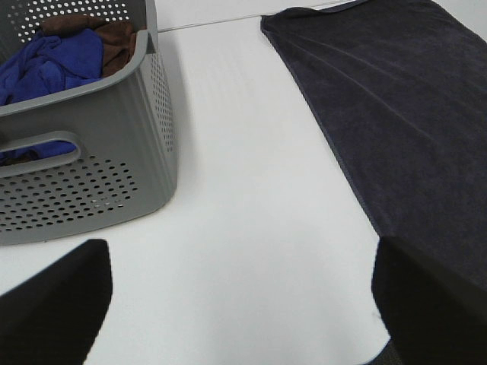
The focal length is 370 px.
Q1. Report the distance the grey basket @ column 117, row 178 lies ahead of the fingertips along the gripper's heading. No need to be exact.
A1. Looks like 234 millimetres.

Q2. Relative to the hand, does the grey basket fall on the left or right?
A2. Easy: left.

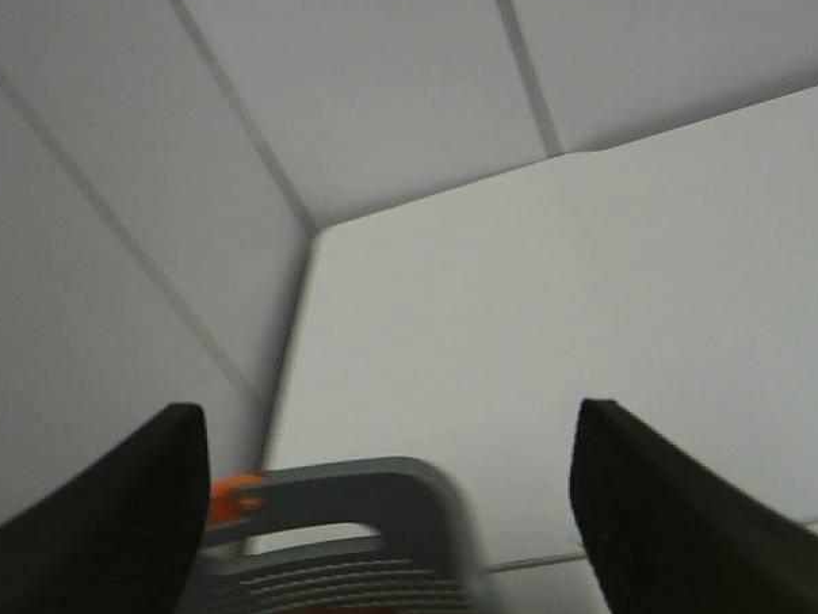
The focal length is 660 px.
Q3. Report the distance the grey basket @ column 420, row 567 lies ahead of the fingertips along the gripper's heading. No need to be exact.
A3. Looks like 203 millimetres.

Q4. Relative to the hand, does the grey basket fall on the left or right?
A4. Easy: right.

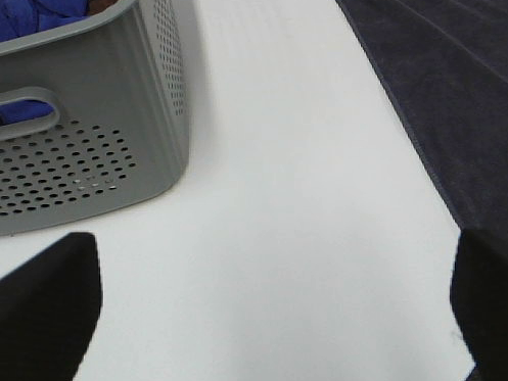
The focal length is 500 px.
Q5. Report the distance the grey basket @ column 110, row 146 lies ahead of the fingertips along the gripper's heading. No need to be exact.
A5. Looks like 233 millimetres.

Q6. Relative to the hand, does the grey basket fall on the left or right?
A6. Easy: left.

